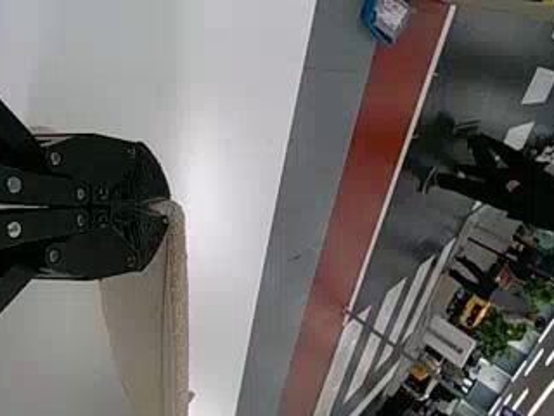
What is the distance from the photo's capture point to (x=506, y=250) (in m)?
6.39

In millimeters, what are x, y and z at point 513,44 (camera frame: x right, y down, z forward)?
(2656, -1840, 4045)

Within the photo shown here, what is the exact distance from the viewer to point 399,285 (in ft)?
16.51

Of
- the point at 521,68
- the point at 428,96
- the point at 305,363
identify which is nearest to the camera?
the point at 428,96

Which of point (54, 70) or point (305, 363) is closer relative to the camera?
point (54, 70)

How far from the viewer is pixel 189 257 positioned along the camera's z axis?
637mm

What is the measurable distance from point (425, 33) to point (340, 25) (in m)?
1.00

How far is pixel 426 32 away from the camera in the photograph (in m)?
2.51

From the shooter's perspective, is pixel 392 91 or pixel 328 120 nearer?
pixel 328 120

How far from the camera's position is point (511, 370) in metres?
10.13

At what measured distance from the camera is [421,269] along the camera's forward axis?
18.342 ft

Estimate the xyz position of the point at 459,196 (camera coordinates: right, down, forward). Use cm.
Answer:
(268.1, -16.4, 535.9)

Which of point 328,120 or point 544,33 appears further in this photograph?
point 544,33

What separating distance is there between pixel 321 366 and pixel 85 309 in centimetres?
401.0

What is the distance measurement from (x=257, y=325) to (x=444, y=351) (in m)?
5.90

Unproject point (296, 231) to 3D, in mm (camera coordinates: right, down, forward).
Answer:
(132, 152, 2437)

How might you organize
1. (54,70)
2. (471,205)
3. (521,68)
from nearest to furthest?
(54,70)
(521,68)
(471,205)

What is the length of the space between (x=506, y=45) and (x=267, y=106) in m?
4.41

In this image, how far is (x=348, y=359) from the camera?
4.85 m

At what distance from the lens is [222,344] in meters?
0.82

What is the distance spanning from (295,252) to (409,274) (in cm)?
324.2

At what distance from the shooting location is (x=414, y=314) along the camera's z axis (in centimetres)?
677.3

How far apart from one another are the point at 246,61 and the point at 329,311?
3.27 m
